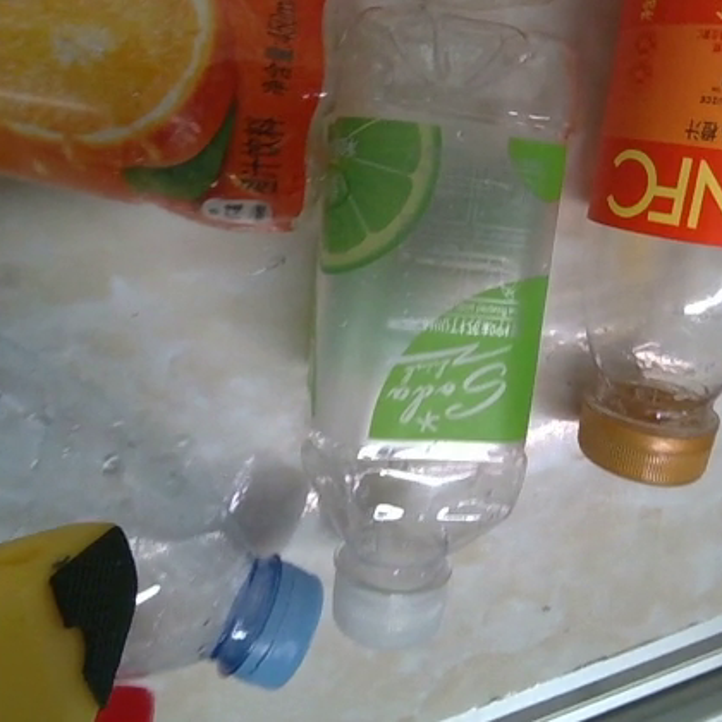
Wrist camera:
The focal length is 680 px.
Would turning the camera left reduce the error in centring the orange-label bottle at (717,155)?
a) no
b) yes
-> a
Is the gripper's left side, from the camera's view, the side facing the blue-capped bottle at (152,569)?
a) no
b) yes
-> b
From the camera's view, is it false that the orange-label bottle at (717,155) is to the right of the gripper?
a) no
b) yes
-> a
